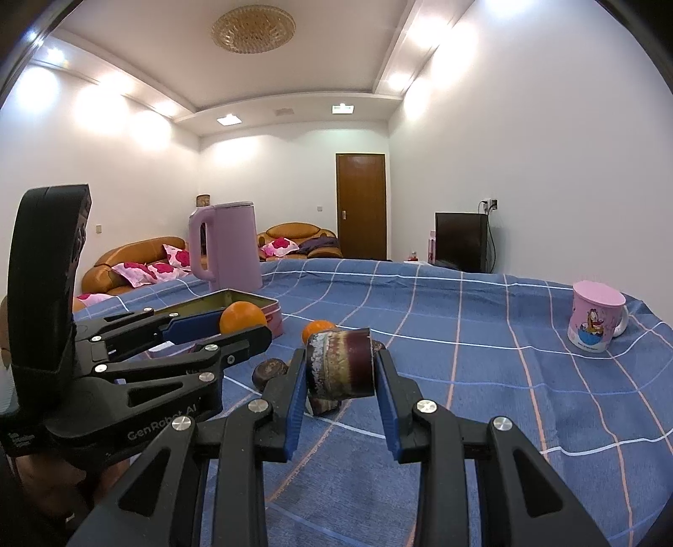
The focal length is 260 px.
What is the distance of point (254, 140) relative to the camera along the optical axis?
3989 mm

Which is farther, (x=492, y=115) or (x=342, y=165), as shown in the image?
(x=342, y=165)

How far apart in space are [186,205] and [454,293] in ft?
15.116

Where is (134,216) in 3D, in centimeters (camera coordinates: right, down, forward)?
(-264.9, -93.9, 246.3)

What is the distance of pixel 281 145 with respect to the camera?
405.5 centimetres

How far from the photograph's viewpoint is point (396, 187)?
3985 millimetres

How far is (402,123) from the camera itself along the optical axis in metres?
3.207

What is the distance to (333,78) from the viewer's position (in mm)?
2648

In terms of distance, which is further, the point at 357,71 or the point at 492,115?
the point at 357,71

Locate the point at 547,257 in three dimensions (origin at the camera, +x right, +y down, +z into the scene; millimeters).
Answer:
(1089, -166, 1017)

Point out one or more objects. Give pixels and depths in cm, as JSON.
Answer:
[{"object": "orange", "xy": [243, 316], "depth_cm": 16.2}]

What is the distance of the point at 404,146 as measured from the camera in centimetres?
328.0

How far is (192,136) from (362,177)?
10.985ft

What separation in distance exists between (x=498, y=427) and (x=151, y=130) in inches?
172.12

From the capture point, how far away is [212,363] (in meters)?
0.111

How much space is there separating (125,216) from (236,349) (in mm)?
3505

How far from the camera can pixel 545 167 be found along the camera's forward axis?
910 mm

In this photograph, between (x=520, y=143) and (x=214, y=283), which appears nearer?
(x=214, y=283)
